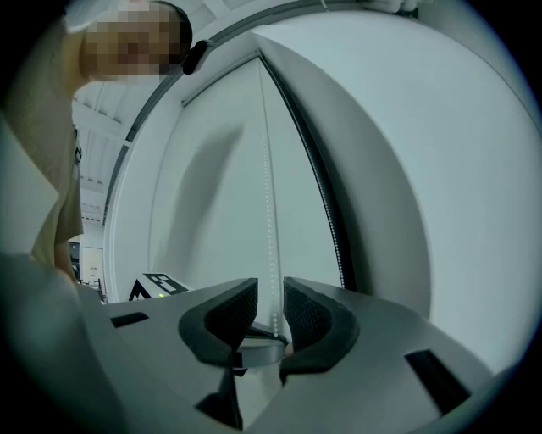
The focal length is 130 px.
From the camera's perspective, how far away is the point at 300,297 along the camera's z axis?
0.07m

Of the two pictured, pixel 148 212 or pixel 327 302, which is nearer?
pixel 327 302

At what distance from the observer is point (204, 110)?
0.55m

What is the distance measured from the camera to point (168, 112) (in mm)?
660

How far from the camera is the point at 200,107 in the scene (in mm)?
615

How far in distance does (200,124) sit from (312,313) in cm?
76.1

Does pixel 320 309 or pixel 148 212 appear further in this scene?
pixel 148 212

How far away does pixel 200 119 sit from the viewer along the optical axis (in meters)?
0.53

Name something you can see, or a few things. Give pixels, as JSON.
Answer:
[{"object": "bead chain", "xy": [268, 211]}, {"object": "blind", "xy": [211, 186]}]

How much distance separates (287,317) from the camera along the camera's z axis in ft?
0.28

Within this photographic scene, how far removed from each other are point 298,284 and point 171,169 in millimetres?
710

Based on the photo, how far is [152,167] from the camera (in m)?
0.56

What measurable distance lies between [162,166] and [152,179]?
109 mm

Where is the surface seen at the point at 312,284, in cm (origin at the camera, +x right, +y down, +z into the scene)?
(3.1, 4.8, 8.0)

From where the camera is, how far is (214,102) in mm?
525

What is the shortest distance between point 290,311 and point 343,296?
0.04 m

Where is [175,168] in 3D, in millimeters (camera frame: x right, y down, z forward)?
(-420, -214, 489)
